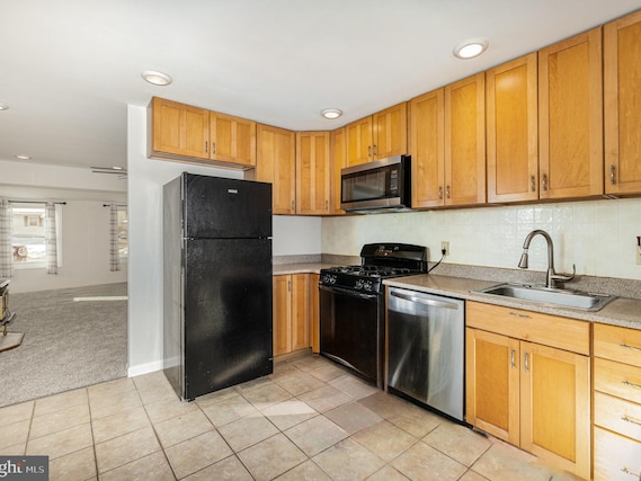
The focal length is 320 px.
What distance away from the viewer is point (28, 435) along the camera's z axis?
2.06 metres

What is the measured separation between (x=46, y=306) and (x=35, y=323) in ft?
3.90

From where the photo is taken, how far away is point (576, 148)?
177 cm

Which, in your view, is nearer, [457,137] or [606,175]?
[606,175]

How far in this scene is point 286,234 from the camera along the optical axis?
3764 millimetres

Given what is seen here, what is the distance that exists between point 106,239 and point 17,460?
273 inches

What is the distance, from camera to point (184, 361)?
2.38 m

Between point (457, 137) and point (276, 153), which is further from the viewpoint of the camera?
point (276, 153)

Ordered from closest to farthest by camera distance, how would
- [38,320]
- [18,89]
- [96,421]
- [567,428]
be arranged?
[567,428], [96,421], [18,89], [38,320]

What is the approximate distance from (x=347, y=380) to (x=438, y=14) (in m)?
2.61

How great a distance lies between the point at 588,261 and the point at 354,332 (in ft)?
5.62

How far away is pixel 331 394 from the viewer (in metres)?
2.50

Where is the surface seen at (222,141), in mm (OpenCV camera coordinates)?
(-887, -904, 2984)

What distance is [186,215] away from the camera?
7.71ft

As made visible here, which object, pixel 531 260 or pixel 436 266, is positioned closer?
pixel 531 260

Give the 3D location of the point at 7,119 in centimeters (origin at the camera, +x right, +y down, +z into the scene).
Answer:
(-313, -121, 335)

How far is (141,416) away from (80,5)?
2426 mm

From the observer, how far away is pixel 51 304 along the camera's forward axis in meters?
5.74

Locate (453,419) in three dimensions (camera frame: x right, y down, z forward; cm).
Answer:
(86, 116, 207)

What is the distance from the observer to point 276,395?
8.20ft

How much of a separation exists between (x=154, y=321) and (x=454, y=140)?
116 inches

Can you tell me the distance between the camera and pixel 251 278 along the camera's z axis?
2654mm

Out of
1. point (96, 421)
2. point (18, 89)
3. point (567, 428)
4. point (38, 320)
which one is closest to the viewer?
point (567, 428)
